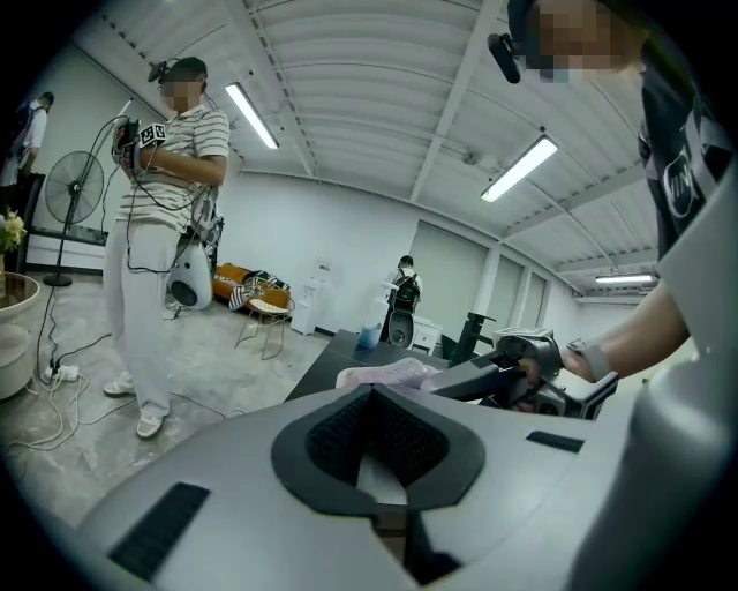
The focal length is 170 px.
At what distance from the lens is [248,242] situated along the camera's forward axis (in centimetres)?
303.8

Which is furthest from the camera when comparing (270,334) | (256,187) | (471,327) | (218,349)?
(256,187)

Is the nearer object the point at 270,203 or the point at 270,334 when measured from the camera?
the point at 270,334

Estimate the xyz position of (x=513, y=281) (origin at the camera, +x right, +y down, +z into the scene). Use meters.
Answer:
(3.073, -0.328, 3.037)

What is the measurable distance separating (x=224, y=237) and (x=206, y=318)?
227.9cm

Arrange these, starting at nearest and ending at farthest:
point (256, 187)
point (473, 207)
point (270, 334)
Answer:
point (270, 334)
point (473, 207)
point (256, 187)

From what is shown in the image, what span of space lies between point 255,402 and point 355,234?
2.848 metres

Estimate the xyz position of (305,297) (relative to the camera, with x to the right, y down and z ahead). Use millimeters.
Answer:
(-1015, 11, 2686)

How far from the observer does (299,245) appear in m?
3.057

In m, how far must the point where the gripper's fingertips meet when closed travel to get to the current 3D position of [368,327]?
0.311

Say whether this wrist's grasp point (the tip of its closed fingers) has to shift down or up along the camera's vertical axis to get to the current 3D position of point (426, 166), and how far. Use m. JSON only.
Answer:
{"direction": "up", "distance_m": 1.777}

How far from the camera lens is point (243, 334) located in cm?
184.1

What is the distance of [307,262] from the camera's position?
3.065 m

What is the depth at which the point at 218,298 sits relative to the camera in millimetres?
2482

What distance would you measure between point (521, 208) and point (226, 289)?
4891 mm

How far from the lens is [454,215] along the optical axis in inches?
111.00

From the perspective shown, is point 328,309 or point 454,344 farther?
point 328,309

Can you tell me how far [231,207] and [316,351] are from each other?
12.054 ft

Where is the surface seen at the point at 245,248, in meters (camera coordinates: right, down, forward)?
(-2.510, -0.976, 3.039)

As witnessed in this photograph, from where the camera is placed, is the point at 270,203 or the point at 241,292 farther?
the point at 270,203

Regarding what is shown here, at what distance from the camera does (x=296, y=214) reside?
3.045 meters

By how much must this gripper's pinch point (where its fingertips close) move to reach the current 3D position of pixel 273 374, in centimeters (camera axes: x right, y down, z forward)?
(-87.9, 66.8, 129.9)

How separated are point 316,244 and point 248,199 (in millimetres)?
1991

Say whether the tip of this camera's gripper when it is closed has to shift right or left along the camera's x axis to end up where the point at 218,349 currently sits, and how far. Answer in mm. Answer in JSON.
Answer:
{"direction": "left", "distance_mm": 1443}

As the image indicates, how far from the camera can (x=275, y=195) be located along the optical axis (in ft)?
9.958

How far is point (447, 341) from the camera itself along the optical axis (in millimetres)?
2560

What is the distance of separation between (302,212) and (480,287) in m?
3.778
